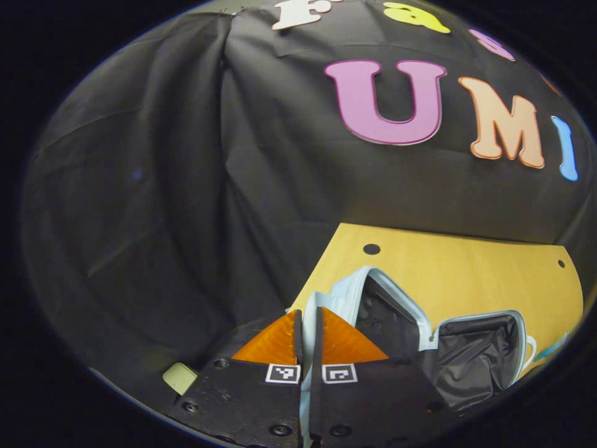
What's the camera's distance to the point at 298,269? 0.902 m
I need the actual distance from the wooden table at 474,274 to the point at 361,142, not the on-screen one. 0.543 m
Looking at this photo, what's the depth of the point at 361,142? 0.506 m
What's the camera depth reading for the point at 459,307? 0.312 m
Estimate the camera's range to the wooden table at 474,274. 0.375 m
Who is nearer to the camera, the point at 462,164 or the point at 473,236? The point at 462,164
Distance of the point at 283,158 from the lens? 0.643 m
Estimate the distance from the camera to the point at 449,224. 0.523 m
